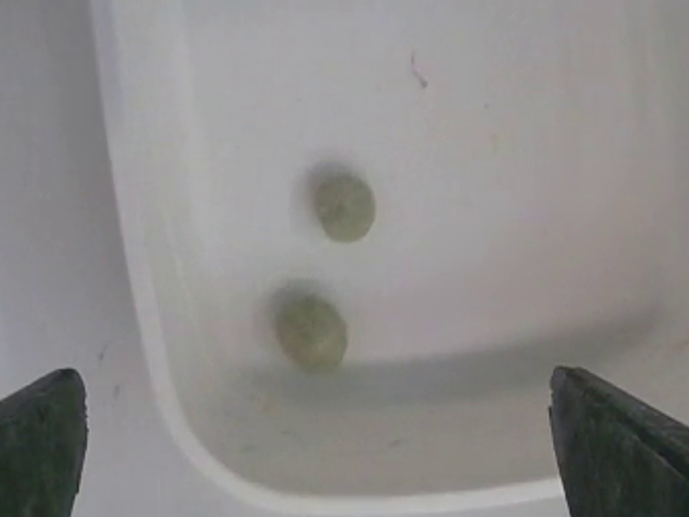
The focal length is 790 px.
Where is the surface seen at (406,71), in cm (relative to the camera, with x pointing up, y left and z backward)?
(9.0, -3.0, -38.7)

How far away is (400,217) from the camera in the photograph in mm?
384

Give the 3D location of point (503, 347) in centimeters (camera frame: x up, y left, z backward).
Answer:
(-4.4, -7.8, -38.6)

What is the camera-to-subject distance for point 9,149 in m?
0.37

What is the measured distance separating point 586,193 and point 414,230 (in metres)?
0.09

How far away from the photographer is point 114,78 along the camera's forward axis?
0.30 m

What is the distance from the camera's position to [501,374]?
0.39 metres

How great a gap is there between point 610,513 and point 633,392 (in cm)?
27.8

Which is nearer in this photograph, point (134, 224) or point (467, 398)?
point (134, 224)

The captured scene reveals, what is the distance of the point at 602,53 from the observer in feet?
1.30

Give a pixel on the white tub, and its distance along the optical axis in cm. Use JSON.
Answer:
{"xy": [142, 207], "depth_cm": 29.8}

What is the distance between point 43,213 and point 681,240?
30.8 cm

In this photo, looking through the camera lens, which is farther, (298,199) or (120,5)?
(298,199)

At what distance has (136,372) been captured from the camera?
37.2 centimetres

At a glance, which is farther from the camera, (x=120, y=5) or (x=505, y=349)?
(x=505, y=349)

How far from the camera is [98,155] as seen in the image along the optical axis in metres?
0.37

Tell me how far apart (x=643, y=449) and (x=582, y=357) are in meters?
0.29

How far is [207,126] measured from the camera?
376mm
